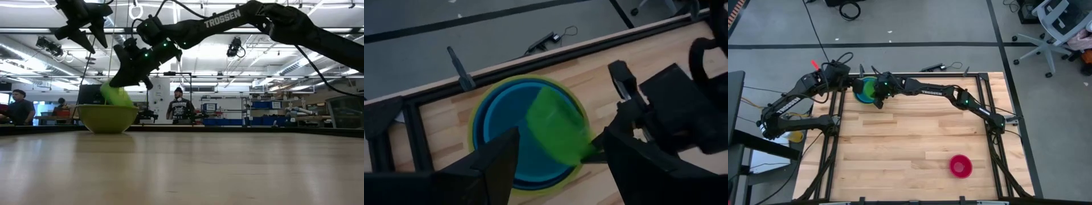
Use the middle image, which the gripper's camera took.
(1) Aligning with the teal bowl at (533,152). Lateral correction? Vertical correction? Measure in cm.
Solution: left 3.1; down 10.6
(2) After going 30 centimeters forward, am I still short of the light blue bowl at (509,113)? Return a boolean.
Solution: false
(3) In the left-right direction, how far is the light blue bowl at (509,113) from the fingers? Measure in cm.
Solution: left 7.1
(4) How far is the teal bowl at (533,152) from where the picture was taken? Measure in cm. Number only.
Solution: 27.6
